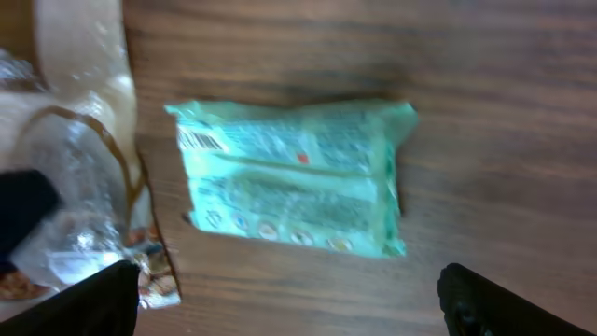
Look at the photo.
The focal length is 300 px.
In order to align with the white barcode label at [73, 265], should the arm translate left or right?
Left
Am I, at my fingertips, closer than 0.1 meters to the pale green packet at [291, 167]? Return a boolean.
True
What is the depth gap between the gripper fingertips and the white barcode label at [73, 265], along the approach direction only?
Roughly 8.5 centimeters
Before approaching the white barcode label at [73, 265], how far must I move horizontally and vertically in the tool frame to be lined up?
15.3 centimeters to the left, then 7.5 centimeters down
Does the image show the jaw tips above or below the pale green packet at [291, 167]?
Below
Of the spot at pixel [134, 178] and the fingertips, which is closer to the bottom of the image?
The fingertips
